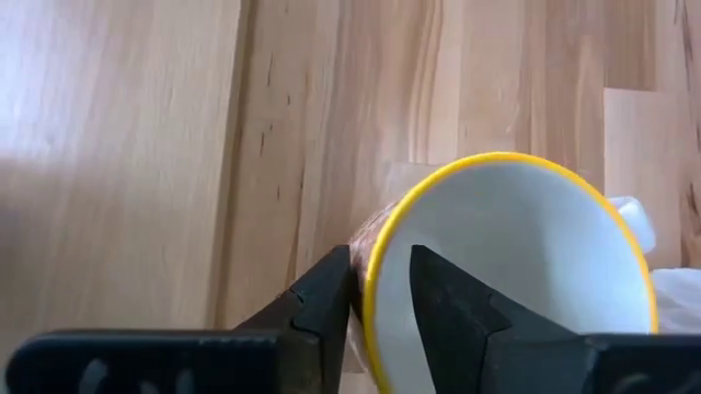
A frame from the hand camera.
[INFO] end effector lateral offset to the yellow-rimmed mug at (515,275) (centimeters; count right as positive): 4.3
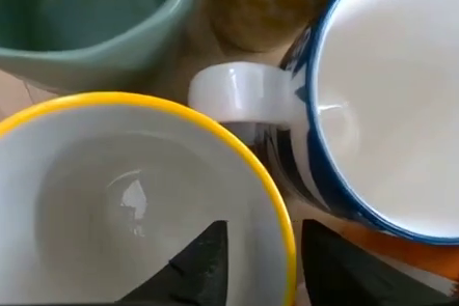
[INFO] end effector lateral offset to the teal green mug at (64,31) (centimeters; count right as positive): -10.0
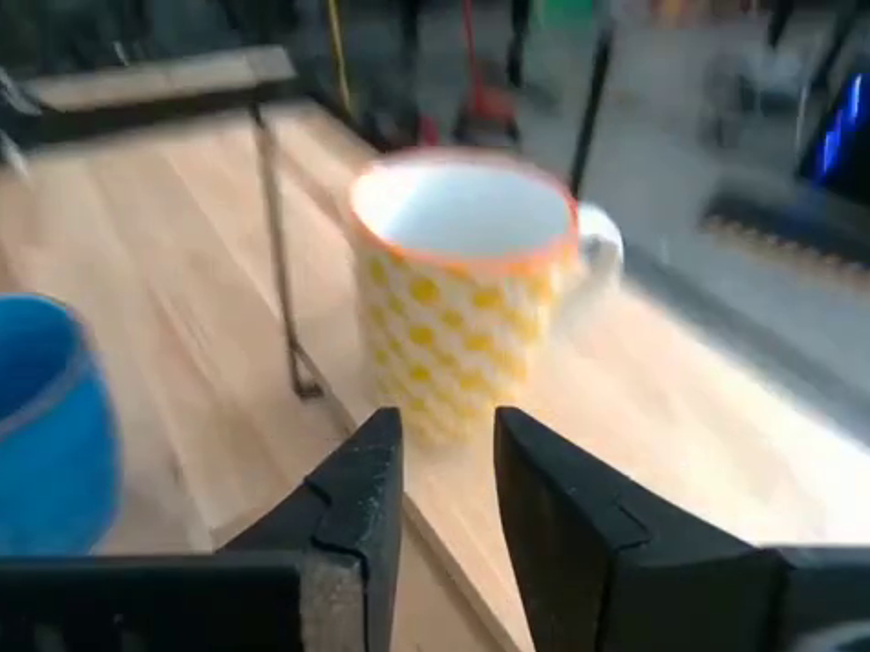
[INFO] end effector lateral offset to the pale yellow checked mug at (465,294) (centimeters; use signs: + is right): 1.2
